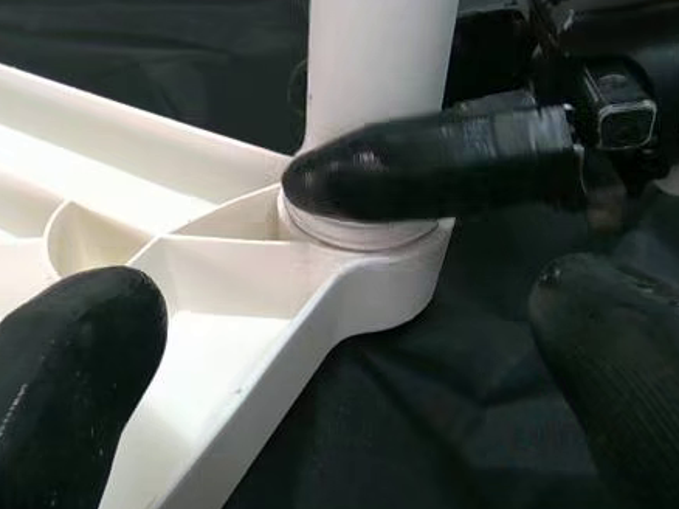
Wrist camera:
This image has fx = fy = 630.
sensor-to-spot at (641, 277) distance:
3 inches
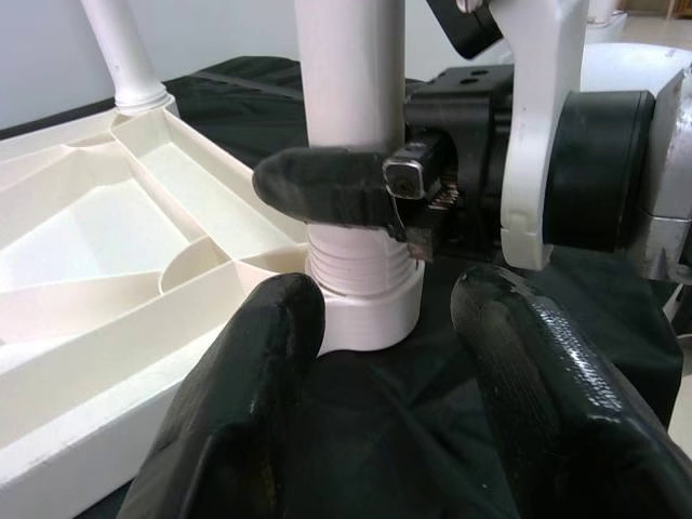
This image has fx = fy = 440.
sensor-to-spot at (440, 207) distance:
5 inches
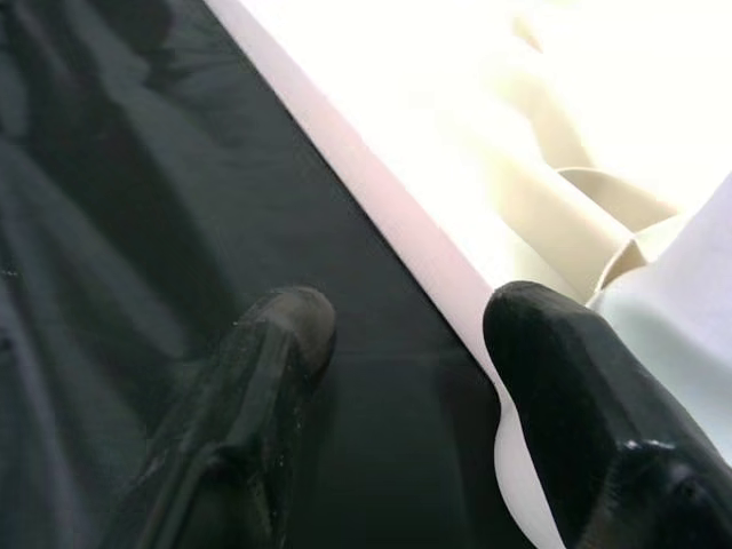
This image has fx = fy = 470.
sensor-to-spot at (667, 254) distance:
3 inches
